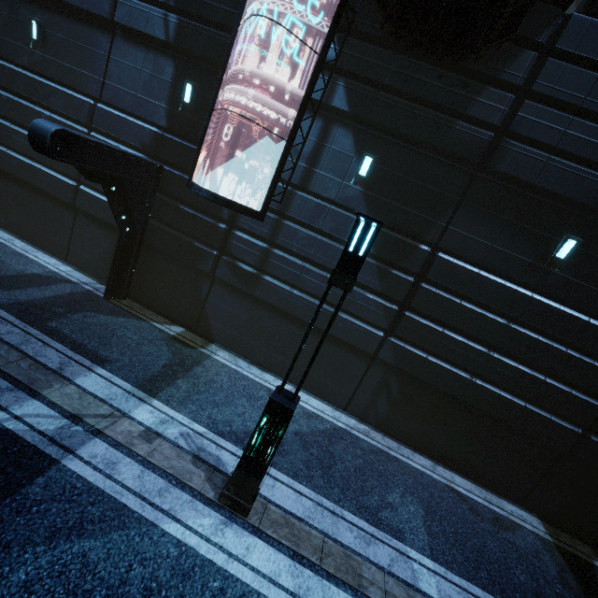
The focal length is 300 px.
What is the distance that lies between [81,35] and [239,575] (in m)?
15.4

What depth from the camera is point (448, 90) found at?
7.65 metres

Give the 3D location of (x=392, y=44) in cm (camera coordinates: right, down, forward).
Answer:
(245, -664, 779)

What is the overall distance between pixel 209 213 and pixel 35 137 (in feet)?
14.4

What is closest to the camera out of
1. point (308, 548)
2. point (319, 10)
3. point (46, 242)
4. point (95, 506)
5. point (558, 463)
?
point (95, 506)

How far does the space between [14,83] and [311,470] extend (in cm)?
1601

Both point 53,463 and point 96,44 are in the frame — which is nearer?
point 53,463

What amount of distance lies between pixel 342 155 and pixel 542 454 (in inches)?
419

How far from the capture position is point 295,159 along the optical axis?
902 cm

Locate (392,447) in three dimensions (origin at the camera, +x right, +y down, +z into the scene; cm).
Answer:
(296, 467, 943)

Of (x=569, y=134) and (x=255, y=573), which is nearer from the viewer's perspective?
(x=255, y=573)

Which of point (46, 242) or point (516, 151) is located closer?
point (516, 151)

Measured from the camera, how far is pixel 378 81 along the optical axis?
798 centimetres

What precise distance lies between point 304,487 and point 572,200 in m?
9.51

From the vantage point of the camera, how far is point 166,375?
322 inches

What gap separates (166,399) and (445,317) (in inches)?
309

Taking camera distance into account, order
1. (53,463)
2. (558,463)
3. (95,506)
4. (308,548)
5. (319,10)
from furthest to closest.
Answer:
(558,463)
(319,10)
(308,548)
(53,463)
(95,506)

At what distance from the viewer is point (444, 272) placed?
27.7ft

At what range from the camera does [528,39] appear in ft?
23.4

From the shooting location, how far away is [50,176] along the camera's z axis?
35.8 ft

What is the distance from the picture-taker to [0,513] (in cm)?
420

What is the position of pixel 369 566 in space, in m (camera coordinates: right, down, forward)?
(1.33, 5.03, 5.62)

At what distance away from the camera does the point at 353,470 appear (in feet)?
25.5
